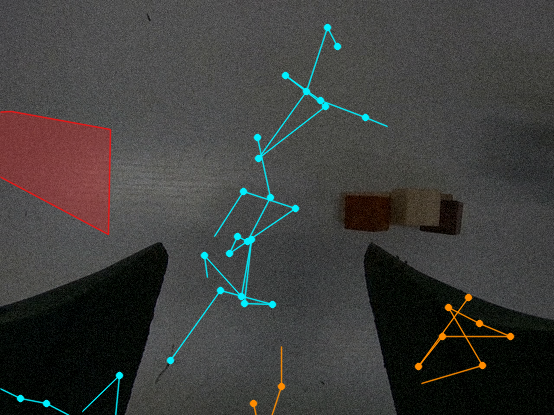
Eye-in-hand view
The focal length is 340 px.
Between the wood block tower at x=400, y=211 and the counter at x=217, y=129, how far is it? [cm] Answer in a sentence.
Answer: I get 18.0 centimetres.
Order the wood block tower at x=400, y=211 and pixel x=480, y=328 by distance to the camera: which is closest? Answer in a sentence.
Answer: That would be pixel x=480, y=328.
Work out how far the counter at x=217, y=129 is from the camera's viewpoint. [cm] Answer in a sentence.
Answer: Its depth is about 32.0 centimetres.
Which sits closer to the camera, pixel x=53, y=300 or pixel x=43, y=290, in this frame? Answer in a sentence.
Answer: Pixel x=53, y=300 is the nearer one.
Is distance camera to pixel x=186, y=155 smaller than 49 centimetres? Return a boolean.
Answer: true
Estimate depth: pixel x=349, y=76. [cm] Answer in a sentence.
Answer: I'd estimate 33.5 centimetres.
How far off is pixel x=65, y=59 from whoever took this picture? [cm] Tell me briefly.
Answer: 29.9 centimetres from the camera.
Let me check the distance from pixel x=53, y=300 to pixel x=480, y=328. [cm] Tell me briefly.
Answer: Estimated: 9.8 centimetres.
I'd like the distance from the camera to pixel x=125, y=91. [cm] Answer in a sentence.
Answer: I'd estimate 30.7 centimetres.
